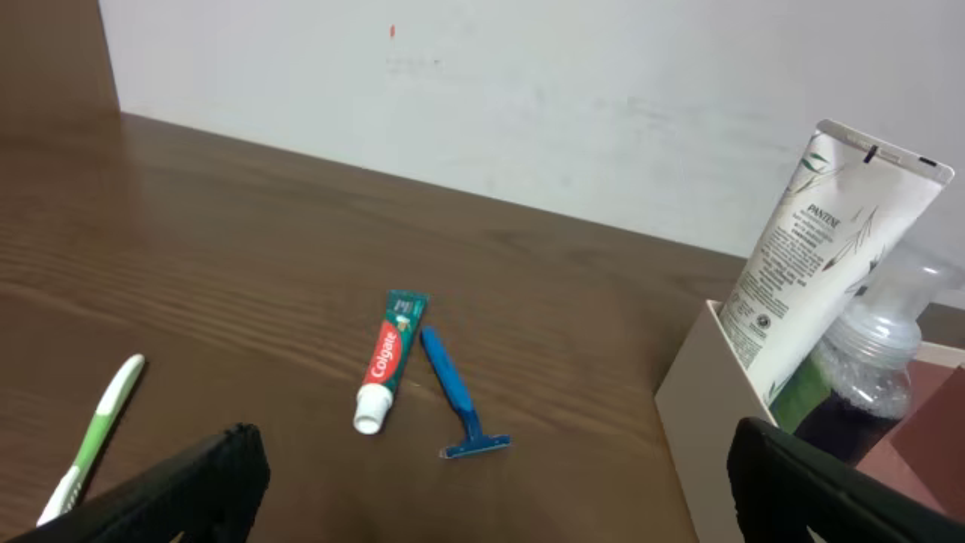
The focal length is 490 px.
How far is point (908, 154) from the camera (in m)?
0.22
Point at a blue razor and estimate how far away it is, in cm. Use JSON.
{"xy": [480, 442], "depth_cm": 29.3}
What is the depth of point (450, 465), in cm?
28.4
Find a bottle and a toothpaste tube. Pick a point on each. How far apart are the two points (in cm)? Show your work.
Bottle: pixel (842, 401), depth ≈ 25.5 cm
Toothpaste tube: pixel (407, 302), depth ≈ 38.8 cm
Difference across the image ≈ 25.4 cm
Depth difference = 38.8 − 25.5 = 13.3 cm
Straight-line distance = √(difference across the image² + depth difference²) = √(25.4² + 13.3²) = 28.7 cm
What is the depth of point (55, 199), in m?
0.44
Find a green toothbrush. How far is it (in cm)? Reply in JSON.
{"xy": [122, 383], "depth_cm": 27.9}
